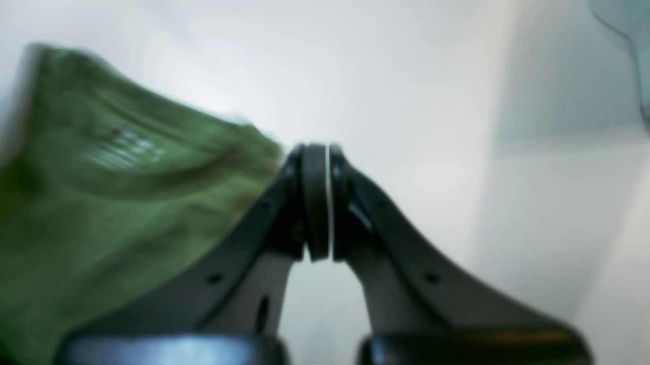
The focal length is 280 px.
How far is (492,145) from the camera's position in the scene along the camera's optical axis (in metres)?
0.250

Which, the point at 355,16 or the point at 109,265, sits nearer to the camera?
the point at 109,265

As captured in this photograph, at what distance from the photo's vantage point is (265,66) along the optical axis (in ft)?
0.844

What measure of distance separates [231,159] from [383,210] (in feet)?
0.580

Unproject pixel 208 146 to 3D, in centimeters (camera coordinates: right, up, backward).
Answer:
(-9.6, 3.0, -22.9)

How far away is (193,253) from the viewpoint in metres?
0.210

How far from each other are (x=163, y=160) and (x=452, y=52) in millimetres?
284

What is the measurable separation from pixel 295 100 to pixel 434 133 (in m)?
0.128

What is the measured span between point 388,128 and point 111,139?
0.753ft

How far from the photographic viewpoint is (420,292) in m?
0.054

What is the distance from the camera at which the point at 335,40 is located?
0.271 m

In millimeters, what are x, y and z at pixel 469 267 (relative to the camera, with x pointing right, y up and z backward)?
(112, -67, -217)

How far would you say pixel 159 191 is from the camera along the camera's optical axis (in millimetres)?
218

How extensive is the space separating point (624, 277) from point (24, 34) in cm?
56.5

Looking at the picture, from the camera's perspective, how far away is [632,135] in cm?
26.3

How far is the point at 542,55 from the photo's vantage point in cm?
28.2

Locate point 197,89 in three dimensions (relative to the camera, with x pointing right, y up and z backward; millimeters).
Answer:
(-113, 83, -246)

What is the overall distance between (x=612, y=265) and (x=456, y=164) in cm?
15.0

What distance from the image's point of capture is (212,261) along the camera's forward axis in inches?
2.50
